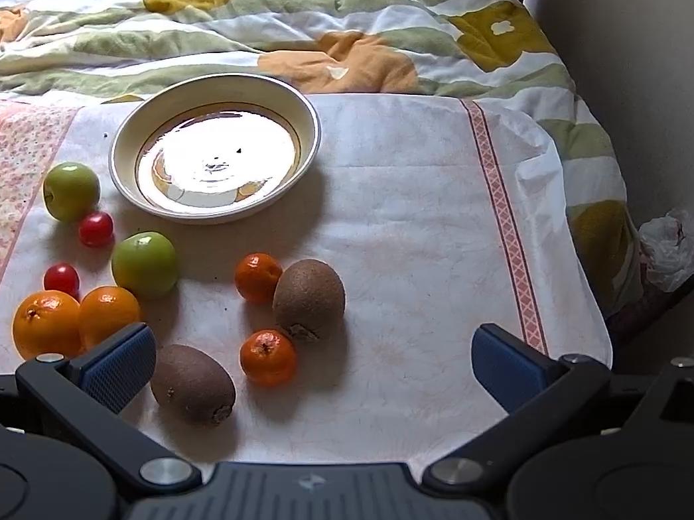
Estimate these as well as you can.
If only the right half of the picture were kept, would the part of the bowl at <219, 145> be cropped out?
yes
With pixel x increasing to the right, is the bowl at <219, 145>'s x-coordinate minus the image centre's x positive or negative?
negative
